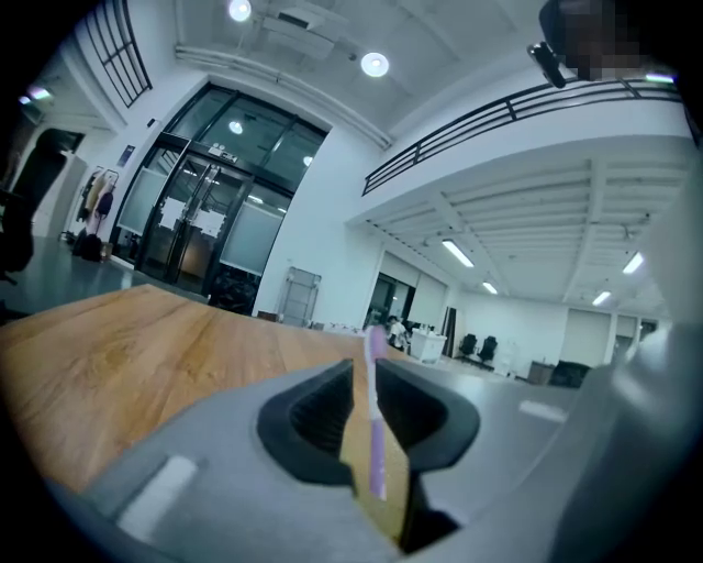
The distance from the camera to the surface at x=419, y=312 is 4.54 metres.
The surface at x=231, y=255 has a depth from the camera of 2.31 metres.
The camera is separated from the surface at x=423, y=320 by 4.63 metres.
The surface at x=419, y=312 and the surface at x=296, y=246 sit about 3.72 metres from each other.
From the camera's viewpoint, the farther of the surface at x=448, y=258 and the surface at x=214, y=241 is the surface at x=448, y=258.
